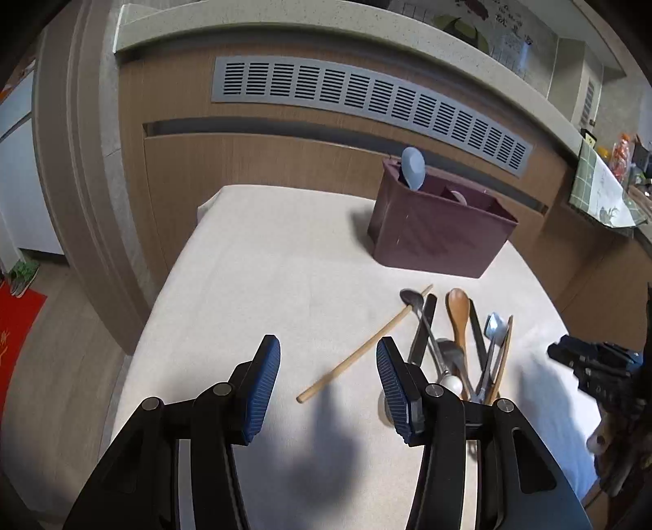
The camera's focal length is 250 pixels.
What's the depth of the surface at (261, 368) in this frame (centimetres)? About 9.0 cm from the camera.
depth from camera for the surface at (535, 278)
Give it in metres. Estimated at 0.365 m.
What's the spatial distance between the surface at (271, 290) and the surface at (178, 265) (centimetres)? Best guess: 11.0 cm.
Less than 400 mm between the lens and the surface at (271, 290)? Yes.
